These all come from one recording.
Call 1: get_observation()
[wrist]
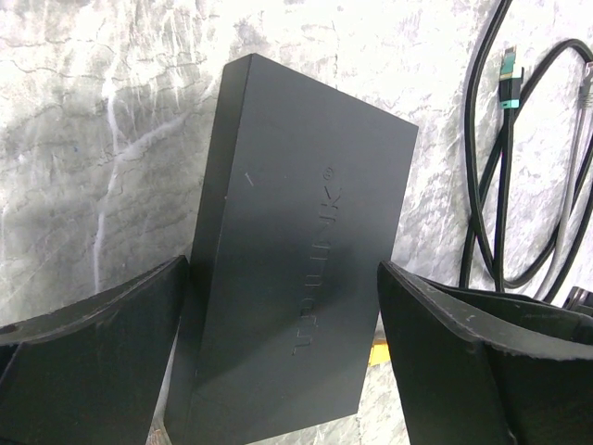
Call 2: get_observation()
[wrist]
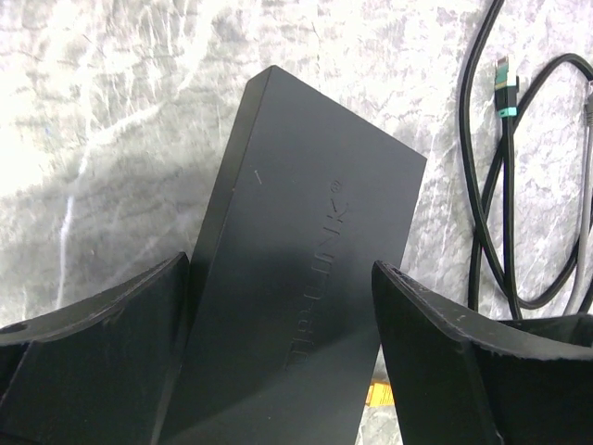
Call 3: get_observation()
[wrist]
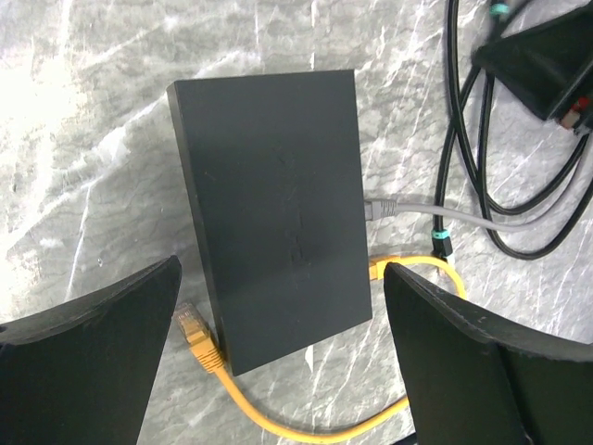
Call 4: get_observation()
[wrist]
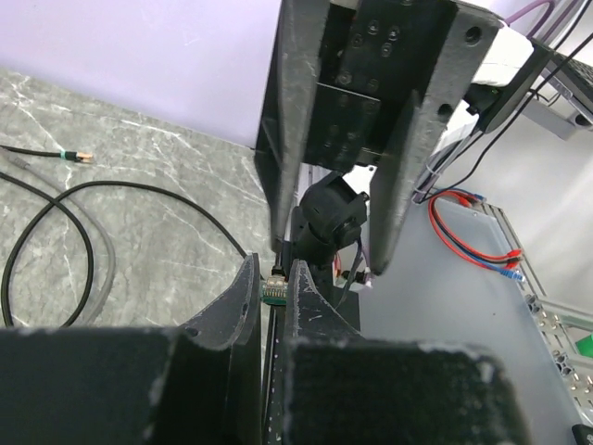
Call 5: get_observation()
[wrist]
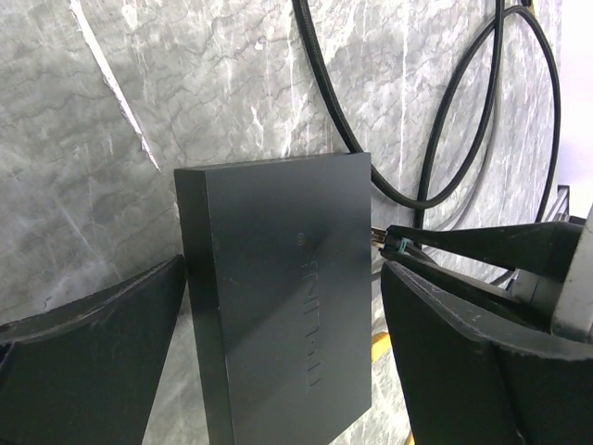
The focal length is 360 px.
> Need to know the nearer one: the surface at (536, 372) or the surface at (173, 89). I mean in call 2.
The nearer one is the surface at (536, 372).
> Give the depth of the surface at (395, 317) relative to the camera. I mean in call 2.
Roughly 115mm from the viewpoint.
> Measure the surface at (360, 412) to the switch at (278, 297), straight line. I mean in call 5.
~115mm
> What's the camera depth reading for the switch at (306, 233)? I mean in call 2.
I'd estimate 152mm.
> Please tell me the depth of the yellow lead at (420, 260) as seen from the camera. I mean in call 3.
Depth: 271mm.
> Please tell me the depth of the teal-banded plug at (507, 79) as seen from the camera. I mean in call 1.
261mm or so.
